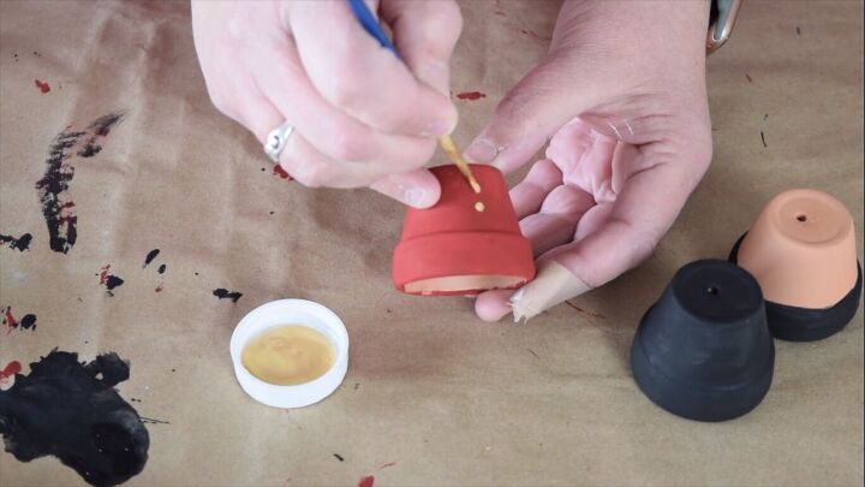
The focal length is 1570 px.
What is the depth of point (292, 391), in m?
0.62
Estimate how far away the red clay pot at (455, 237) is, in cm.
58.0
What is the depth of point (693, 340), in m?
0.58
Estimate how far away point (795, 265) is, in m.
0.61
